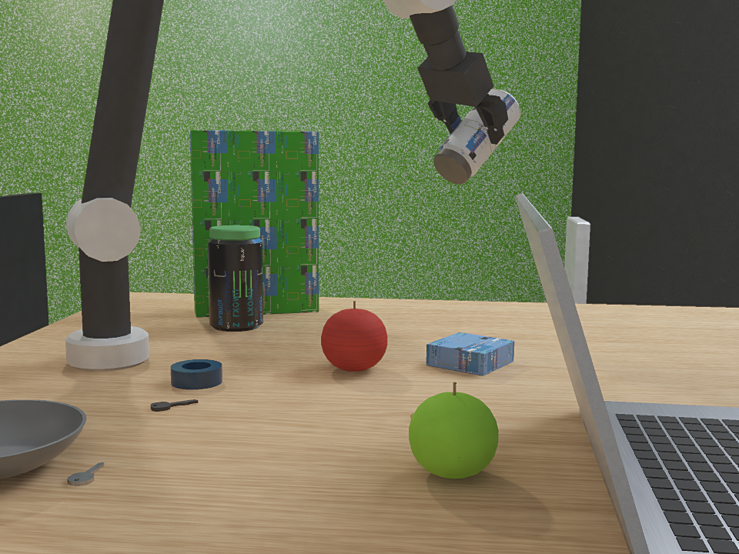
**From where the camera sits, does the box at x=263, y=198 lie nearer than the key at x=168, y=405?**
No

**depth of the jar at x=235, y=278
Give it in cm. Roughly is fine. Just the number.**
112

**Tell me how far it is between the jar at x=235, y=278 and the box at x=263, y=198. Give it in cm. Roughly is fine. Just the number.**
16

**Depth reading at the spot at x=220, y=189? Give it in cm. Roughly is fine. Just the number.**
121

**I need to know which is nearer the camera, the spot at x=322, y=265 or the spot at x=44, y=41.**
spot at x=44, y=41

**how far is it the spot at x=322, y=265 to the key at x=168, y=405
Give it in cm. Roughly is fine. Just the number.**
336

